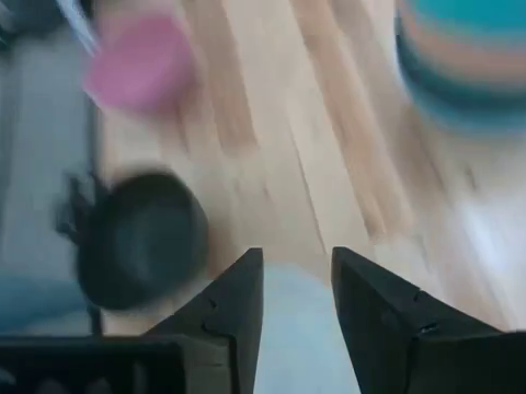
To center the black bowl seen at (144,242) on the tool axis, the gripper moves 0.147 meters to the left and 0.134 meters down.
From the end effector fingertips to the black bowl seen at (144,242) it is 0.334 meters.
